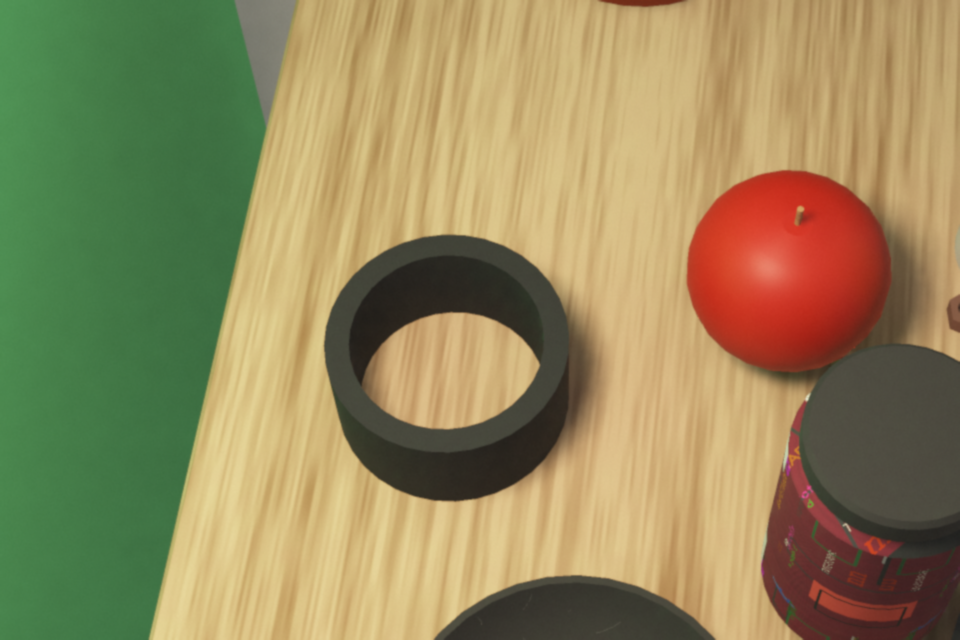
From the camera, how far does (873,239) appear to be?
0.736 meters

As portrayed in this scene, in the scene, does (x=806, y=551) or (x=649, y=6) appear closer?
(x=806, y=551)

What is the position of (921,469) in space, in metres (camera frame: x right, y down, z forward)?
(0.143, 0.048, 0.618)

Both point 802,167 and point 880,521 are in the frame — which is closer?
point 880,521

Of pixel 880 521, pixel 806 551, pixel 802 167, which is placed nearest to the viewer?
pixel 880 521

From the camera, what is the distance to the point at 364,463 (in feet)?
2.509

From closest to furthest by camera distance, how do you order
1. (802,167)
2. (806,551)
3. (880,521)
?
(880,521) → (806,551) → (802,167)

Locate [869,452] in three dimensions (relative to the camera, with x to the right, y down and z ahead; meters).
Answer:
(0.127, 0.043, 0.621)

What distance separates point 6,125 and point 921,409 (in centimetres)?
51.3

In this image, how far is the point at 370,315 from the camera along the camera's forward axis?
0.766 meters

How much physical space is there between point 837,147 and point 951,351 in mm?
108

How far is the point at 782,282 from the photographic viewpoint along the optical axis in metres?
0.723

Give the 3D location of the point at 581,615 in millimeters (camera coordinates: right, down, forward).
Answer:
(38, 111, 717)

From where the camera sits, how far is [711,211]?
752 millimetres

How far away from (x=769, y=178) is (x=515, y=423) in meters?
0.140

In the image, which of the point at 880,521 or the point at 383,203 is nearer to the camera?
the point at 880,521

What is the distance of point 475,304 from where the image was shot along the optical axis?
79.1 cm

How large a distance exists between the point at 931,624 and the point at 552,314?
0.605 ft

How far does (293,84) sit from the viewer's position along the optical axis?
0.859 metres

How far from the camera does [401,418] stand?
0.778 m

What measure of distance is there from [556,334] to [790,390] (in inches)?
4.19

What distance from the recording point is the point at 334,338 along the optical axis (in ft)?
2.436

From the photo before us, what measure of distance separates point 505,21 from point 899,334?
231mm
